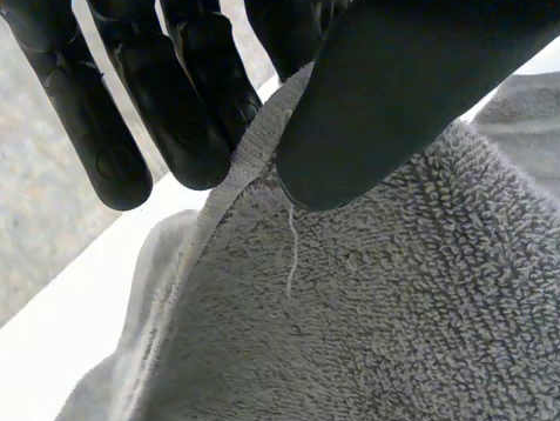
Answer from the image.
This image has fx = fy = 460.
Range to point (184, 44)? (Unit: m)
About 0.134m from the camera.
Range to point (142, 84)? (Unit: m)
About 0.122m from the camera.
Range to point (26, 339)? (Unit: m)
About 0.564m from the camera.
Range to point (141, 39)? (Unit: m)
About 0.122m from the camera.
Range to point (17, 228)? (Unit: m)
About 0.634m from the camera.
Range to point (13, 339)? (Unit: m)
About 0.588m from the camera.
